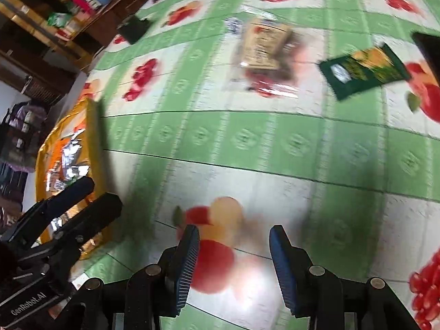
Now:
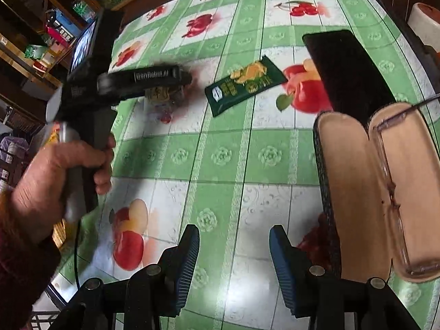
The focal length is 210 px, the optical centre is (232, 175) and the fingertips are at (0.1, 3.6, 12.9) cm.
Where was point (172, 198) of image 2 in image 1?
[288, 201]
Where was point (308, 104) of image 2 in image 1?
[434, 111]
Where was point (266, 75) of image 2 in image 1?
[393, 66]
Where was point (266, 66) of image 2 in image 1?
[388, 55]
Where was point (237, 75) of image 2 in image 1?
[361, 57]
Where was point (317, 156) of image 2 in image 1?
out of view
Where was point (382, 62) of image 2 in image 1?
out of view
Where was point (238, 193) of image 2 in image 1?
[379, 204]
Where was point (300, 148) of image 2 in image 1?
[434, 159]
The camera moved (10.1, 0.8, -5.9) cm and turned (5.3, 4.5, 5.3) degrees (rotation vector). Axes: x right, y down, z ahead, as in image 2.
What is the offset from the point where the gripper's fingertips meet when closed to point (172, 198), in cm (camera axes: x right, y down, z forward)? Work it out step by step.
Same point in image 1: (288, 201)
Lens distortion: small
With the camera's turn undone = (288, 201) rotated by (-5.3, -4.5, -5.3) degrees = (274, 216)
Parallax in x = 274 - 172 = 102 px
Pixels from centre = 274 - 232 = 42 px
Depth = (focal length · move right - pixels from centre · move ahead) / parallax = (210 · 10.1 - 42 · (-5.9)) / 102 = (2121 - (-247.8)) / 102 = 2368.8 / 102 = 23.2 cm
Right of the camera ≈ -6.8 cm
Down from the camera ≈ 2.6 cm
From the fingertips = (right, down, depth) - fingertips = (-6.8, 2.6, 23.2) - (0.1, 3.6, 12.9) = (-6.9, -1.0, 10.3) cm
Would closing now pinch that exact spot? no
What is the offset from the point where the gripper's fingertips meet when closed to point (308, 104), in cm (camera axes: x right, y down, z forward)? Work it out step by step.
Same point in image 1: (434, 111)
Lens distortion: too large to triangulate
Depth ≈ 20.5 cm
Right of the camera ≈ 8.1 cm
Down from the camera ≈ -7.6 cm
From the fingertips = (right, down, depth) - fingertips = (8.1, -7.6, 20.5) - (0.1, 3.6, 12.9) = (8.0, -11.2, 7.6) cm
Would closing now pinch that exact spot? no
